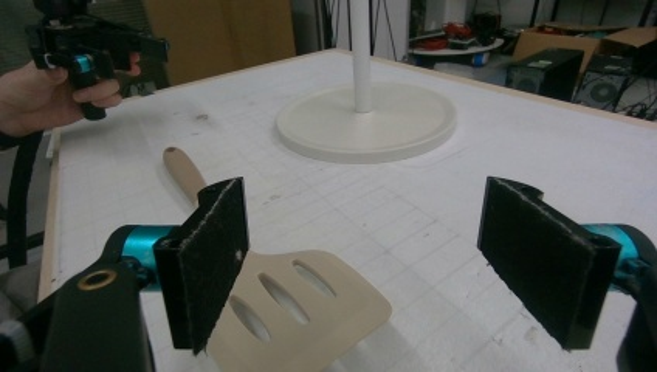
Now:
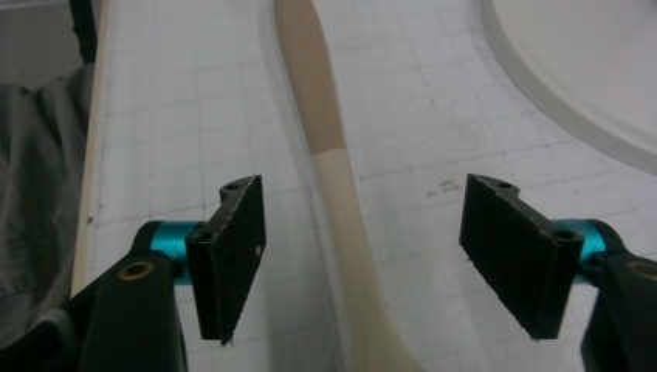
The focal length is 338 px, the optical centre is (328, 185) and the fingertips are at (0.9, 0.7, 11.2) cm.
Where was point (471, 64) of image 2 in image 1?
[278, 154]
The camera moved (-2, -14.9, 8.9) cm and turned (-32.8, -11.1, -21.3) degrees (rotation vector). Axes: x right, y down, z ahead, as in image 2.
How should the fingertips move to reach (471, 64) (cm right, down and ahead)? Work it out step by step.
Same point in image 1: (278, 154)
Lens distortion: small
With the camera's turn undone = (278, 154) rotated by (32.8, 11.1, 21.3) degrees = (402, -82)
Parallax in y = -82 − 64 = -146 px
Pixels from centre = -82 − 185 = -267 px
Depth = (focal length × move down − pixels from centre × move ahead) ÷ parallax = (338 × (-14.9) − (-267) × 8.9) ÷ (-146) = (-5036.2 − (-2376.3)) ÷ (-146) = -2659.9 ÷ (-146) = 18.2 cm
Right of the camera = (x − centre x) × depth ÷ focal length = (471 − 328) × 18.2 ÷ 338 = 7.7 cm
Down from the camera = (y − centre y) × depth ÷ focal length = (64 − 185) × 18.2 ÷ 338 = -6.5 cm
From the fingertips = (right, down, depth) − fingertips = (7.7, -6.5, 18.2) − (0.9, 0.7, 11.2) = (6.8, -7.2, 7.0) cm
Is that point where the fingertips would close? no
